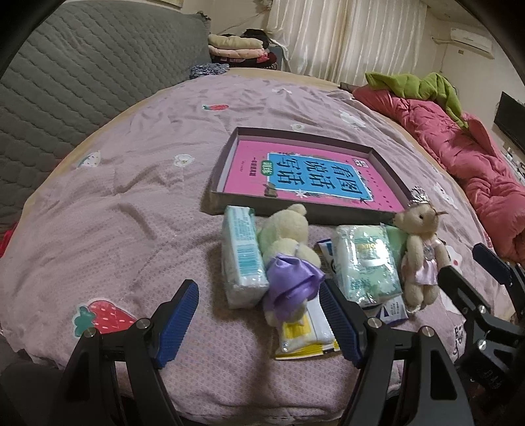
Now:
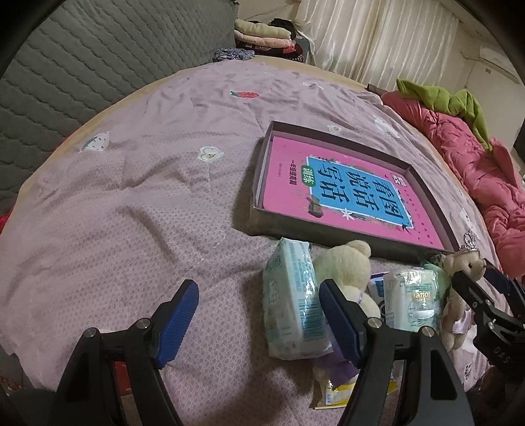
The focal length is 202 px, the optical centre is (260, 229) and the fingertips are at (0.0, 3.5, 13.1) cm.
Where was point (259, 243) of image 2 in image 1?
[219, 220]
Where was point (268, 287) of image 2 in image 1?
[222, 247]
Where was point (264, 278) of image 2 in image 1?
[222, 244]
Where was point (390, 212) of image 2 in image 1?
[347, 189]
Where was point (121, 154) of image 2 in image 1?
[112, 167]
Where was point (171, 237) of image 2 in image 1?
[151, 221]
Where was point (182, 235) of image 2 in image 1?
[160, 218]
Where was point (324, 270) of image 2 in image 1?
[266, 230]
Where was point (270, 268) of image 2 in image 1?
[222, 232]
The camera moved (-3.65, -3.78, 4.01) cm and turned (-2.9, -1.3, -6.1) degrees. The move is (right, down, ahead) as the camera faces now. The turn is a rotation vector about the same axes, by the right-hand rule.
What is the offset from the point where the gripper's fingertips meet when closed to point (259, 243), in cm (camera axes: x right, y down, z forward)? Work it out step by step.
In image 1: (219, 220)
Lens distortion: small
Without the rotation = (219, 220) rotated by (2.9, 1.3, 6.1) degrees = (225, 206)
Disparity in y = 206 - 243 = -37 px
Pixels from centre = 206 - 229 = -23 px
Depth = (focal length · move down - pixels from centre · move ahead) / disparity = (202 · (-3.78) - (-23) · 4.01) / (-37) = (-763.56 - (-92.23)) / (-37) = -671.33 / (-37) = 18.1 cm
Right of the camera = (x - centre x) · depth / focal length = (259 - 260) · 18.1 / 202 = -0.1 cm
Down from the camera = (y - centre y) · depth / focal length = (243 - 229) · 18.1 / 202 = 1.3 cm
Offset = (right, down, depth) - fingertips = (-0.1, 1.3, 18.1) - (0.0, 3.5, 13.1) = (-0.1, -2.2, 5.0) cm
Would the fingertips close on that exact spot? no
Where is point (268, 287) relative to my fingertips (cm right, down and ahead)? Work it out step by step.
In image 1: (222, 247)
Lens distortion: small
Without the rotation = (222, 247) rotated by (2.9, 1.3, 6.1) degrees = (226, 233)
Disparity in y = 233 - 287 = -54 px
Pixels from centre = 233 - 229 = 4 px
Depth = (focal length · move down - pixels from centre · move ahead) / disparity = (202 · (-3.78) - 4 · 4.01) / (-54) = (-763.56 - 16.04) / (-54) = -779.6 / (-54) = 14.4 cm
Right of the camera ≈ 0.6 cm
Down from the camera ≈ 4.3 cm
Offset = (right, down, depth) - fingertips = (0.6, 4.3, 14.4) - (0.0, 3.5, 13.1) = (0.6, 0.8, 1.3) cm
Would the fingertips close on that exact spot? maybe
